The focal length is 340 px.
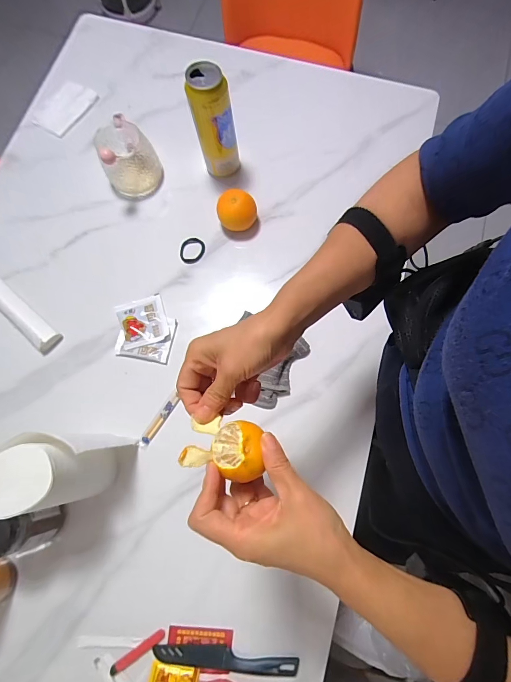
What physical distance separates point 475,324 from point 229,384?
7.43 inches

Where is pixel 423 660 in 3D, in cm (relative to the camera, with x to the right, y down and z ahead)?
(11.2, 21.3, 20.1)

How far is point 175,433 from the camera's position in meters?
0.546

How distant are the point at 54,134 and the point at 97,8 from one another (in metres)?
1.972

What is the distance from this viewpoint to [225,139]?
61.5 cm

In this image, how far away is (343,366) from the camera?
553mm

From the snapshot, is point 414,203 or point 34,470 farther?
point 34,470

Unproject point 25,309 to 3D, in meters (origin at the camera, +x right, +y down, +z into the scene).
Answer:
(-0.374, -0.047, 0.621)

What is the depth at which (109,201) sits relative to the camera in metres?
0.698

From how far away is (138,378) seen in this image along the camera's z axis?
1.916 ft

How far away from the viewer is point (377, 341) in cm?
55.2

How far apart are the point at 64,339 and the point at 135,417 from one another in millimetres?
183

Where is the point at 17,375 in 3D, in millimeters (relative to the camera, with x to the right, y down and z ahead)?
(-391, 62, 620)

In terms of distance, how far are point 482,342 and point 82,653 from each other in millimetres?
634

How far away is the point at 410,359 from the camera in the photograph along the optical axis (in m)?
0.352

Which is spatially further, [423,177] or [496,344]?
[423,177]

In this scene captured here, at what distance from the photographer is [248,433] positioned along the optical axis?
27.1cm

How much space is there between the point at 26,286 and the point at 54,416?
9.05 inches

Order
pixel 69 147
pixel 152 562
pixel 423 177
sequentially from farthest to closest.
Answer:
pixel 69 147 → pixel 152 562 → pixel 423 177

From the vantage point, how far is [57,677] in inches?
18.28

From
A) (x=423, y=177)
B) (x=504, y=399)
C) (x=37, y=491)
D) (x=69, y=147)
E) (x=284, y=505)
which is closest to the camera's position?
(x=504, y=399)

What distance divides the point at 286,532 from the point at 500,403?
163mm

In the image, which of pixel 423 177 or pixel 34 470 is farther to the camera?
pixel 34 470
